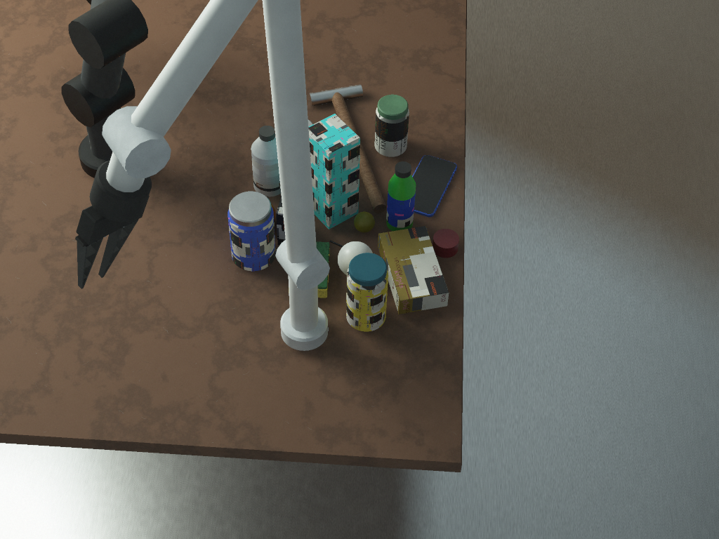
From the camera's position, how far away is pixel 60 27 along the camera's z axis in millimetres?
2705

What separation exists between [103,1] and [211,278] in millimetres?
531

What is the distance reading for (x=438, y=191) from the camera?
7.890 ft

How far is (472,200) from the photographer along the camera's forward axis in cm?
359.7

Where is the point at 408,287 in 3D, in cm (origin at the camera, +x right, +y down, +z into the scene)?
(8.8, 3.2, 221.2)

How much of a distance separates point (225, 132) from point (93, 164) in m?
0.279

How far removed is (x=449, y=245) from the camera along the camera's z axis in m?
2.292

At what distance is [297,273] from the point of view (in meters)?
2.003

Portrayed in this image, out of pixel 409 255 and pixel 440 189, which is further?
pixel 440 189

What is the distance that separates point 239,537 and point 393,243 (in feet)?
3.243

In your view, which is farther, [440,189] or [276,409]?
[440,189]

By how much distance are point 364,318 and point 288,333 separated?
0.448 ft

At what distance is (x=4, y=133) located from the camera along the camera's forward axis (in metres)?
2.495

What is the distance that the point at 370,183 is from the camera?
2.392m

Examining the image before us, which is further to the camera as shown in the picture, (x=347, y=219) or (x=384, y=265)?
(x=347, y=219)

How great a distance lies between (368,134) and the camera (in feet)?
8.245

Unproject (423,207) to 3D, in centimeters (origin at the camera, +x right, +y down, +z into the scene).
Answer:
(12.3, -12.0, 237.9)
